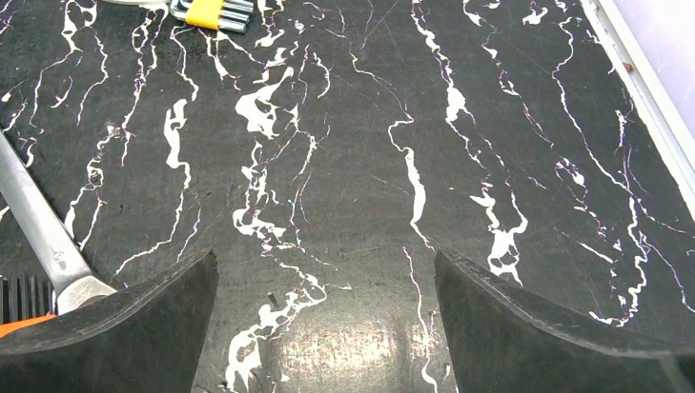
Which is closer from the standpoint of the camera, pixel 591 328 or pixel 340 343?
pixel 591 328

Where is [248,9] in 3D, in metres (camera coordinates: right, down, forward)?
(-0.073, -0.137, 0.300)

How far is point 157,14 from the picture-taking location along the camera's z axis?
0.306 metres

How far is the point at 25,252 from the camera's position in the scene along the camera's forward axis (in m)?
0.219

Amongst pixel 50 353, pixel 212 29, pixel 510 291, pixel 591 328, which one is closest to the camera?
pixel 50 353

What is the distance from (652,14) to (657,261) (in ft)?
0.676

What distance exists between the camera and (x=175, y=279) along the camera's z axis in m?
0.108

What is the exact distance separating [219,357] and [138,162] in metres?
0.129

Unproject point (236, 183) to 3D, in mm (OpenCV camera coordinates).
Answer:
(-65, -8, 240)

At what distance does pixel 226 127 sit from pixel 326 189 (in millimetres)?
78

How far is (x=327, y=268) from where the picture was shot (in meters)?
0.217

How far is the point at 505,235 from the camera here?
226 mm

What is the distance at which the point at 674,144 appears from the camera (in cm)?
26.2

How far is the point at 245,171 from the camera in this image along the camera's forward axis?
24.3 centimetres

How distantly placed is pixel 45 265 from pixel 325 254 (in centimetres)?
14.8

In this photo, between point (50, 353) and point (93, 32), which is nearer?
point (50, 353)

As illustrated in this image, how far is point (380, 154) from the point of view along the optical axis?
249 millimetres

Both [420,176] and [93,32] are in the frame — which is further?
[93,32]

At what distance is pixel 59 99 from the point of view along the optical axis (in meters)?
0.269

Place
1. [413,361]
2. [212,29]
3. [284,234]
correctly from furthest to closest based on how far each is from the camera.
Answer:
[212,29], [284,234], [413,361]

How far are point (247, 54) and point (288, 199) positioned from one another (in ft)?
0.390

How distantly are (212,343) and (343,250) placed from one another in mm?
81

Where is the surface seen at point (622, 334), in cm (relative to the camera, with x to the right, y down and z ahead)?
(5.1, 2.6, 7.7)
